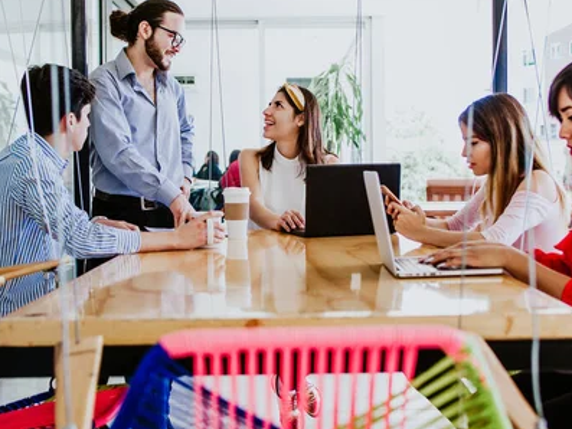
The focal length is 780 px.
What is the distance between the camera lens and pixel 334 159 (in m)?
3.12

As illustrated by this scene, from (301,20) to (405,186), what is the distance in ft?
9.66

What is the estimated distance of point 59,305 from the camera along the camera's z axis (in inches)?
47.6

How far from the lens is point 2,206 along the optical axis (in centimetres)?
199

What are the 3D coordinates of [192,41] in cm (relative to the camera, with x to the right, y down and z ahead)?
(-100, -185, 833)

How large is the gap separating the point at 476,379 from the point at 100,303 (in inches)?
26.6

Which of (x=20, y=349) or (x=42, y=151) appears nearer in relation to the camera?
(x=20, y=349)

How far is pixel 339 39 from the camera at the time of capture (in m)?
8.55

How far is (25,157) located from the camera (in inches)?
76.5

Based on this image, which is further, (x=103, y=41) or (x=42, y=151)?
(x=103, y=41)

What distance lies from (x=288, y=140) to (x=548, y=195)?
44.3 inches

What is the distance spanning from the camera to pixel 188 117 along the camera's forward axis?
3.35 meters

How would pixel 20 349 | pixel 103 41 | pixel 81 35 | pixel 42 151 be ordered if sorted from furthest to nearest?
pixel 103 41
pixel 81 35
pixel 42 151
pixel 20 349

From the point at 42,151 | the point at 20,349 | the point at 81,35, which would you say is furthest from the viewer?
the point at 81,35

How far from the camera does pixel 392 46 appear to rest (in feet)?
28.9

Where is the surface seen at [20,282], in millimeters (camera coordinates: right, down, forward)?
(-672, 174, 1991)

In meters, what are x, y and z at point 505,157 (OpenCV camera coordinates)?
(0.64, -0.17, 2.27)

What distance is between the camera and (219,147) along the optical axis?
29.7 ft

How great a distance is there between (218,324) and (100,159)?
6.22 ft

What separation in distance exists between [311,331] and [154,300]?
0.59 metres

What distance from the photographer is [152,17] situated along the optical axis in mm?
2857

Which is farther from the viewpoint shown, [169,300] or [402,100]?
[402,100]

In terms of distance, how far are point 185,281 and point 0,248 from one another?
76 cm
